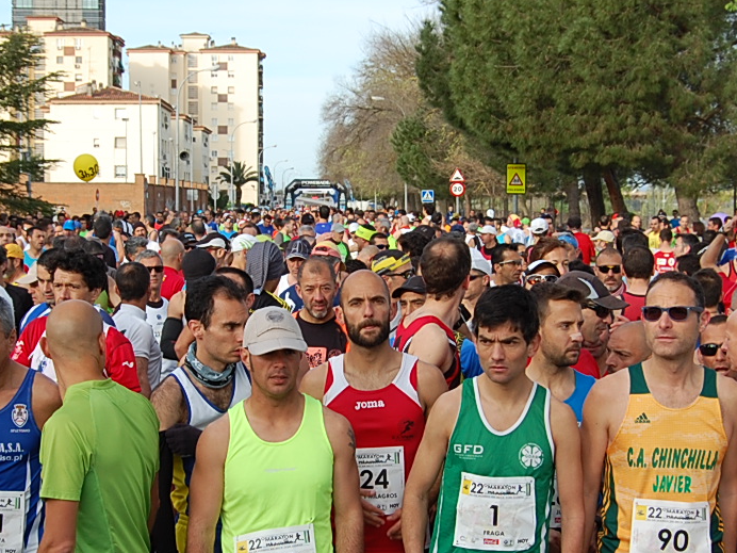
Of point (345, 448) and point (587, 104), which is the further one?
point (587, 104)

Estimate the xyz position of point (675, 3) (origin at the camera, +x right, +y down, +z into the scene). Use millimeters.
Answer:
(8901, -7887, 34586)

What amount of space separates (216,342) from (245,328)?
48 centimetres

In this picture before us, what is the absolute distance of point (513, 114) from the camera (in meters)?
38.1

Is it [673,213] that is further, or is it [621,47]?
[673,213]

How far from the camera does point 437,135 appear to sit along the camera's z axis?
56881 mm

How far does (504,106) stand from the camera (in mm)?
38800

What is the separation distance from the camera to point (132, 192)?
78930 mm

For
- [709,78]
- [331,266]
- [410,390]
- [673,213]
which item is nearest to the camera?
[410,390]

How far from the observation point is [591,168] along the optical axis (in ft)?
125

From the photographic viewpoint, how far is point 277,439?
3.93 meters

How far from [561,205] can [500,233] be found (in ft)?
101

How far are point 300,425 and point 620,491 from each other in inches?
45.2

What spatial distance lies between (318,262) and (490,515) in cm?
233

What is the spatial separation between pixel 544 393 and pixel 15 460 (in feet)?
6.44

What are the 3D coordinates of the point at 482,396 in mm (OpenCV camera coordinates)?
(402, 425, 4106)

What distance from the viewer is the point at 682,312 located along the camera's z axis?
163 inches

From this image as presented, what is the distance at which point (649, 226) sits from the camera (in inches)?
1127

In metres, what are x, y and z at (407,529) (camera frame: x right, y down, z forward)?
(0.14, 0.90, 4.13)

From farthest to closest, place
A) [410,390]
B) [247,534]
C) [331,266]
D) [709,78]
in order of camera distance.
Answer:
[709,78]
[331,266]
[410,390]
[247,534]

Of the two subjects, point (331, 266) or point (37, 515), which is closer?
point (37, 515)

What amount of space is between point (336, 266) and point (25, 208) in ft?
117

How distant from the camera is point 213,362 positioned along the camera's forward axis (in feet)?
15.4
